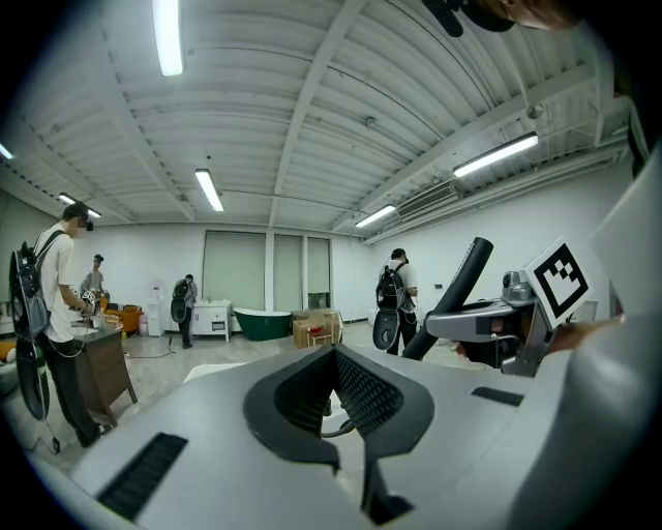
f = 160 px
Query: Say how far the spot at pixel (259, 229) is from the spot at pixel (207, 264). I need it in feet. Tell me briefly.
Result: I'd say 5.1 feet.
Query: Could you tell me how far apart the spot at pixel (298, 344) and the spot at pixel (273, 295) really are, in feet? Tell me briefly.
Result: Estimated: 5.3 feet.
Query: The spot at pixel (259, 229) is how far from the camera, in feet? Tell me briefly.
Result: 12.4 feet or so.
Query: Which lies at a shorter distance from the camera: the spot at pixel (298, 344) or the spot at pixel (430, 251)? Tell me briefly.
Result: Looks like the spot at pixel (298, 344).
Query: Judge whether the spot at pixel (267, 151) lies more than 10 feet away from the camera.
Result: No
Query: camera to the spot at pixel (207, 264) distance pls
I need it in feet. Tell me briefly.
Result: Depth: 10.6 feet.
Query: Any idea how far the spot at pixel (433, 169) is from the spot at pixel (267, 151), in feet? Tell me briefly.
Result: I'd say 8.1 feet.
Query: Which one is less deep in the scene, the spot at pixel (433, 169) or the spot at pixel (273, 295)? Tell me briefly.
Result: The nearer one is the spot at pixel (433, 169).
